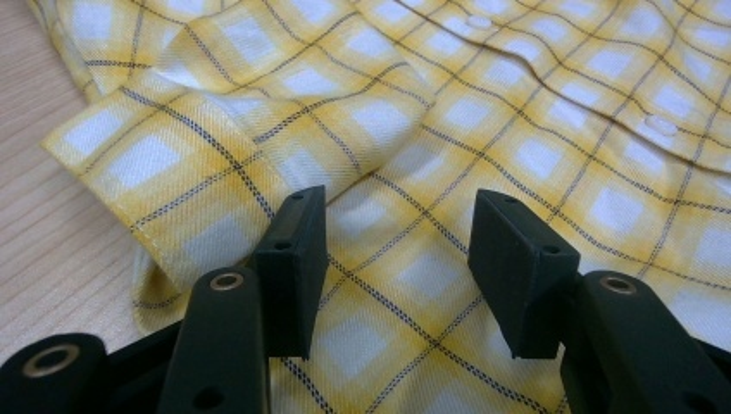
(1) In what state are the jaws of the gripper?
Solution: Open, with a gap between them
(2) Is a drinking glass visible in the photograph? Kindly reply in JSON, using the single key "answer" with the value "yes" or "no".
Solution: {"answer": "no"}
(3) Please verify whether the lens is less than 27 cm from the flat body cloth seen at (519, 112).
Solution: Yes
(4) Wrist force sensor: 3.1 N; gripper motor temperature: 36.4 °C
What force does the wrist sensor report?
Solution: The wrist sensor reports a force of 3.1 N.
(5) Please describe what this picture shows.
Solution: The two black jaws of a gripper are positioned over a yellow and white checked shirt with dark lines, which lies on a light wood-grain surface.
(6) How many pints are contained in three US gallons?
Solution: 24 US pints
